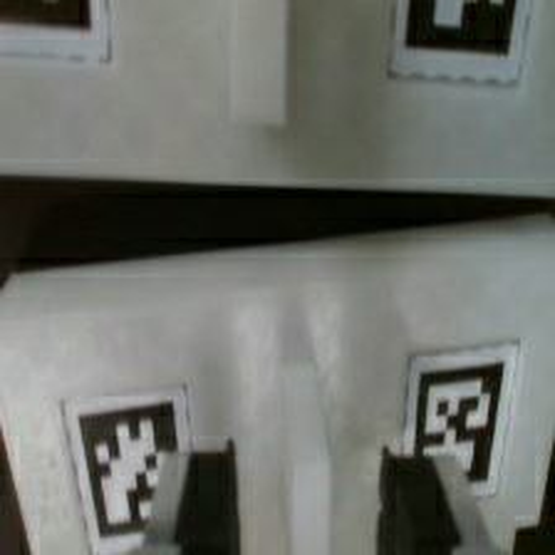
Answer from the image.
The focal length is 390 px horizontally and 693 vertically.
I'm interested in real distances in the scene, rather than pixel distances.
Euclidean pixel (459, 224)–pixel (206, 102) - 6.1 centimetres
distance camera to pixel (132, 380) - 8.3 centimetres
camera range to pixel (345, 524) - 9.8 centimetres
sensor-to-pixel (206, 102) distance - 7.0 centimetres
far object pixel (479, 392) vs pixel (30, 139) - Pixel (479, 392)
Distance (pixel (11, 397), pixel (479, 392)) - 10.3 centimetres
distance between pixel (132, 380) and pixel (345, 524) - 5.4 centimetres
